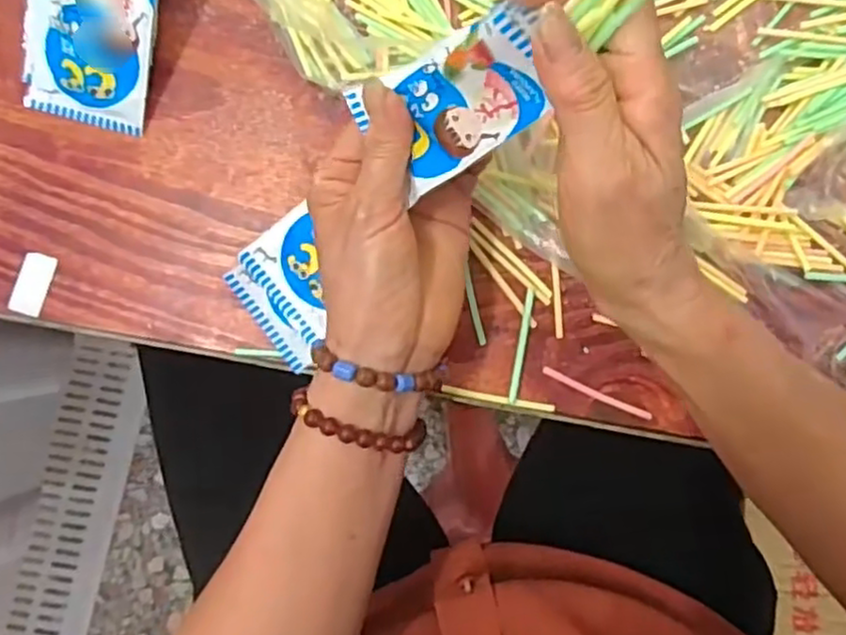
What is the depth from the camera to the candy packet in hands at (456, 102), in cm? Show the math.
Edges: (526, 11), (412, 202)
Actual size across the line of sight ≈ 9.1 cm
Apparent size = sqrt((526 - 412)^2 + (202 - 11)^2) = 222 px
Focal length ≈ 690 px
Distance from the camera = focal length * actual size / apparent size = 690 * 9.1 / 222 = 28.3 cm
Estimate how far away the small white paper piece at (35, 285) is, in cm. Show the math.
Edges: (43, 254), (21, 315)
Actual size across the line of sight ≈ 3.5 cm
Apparent size = sqrt((43 - 21)^2 + (315 - 254)^2) = 65 px
Distance from the camera = focal length * actual size / apparent size = 690 * 3.5 / 65 = 37.2 cm
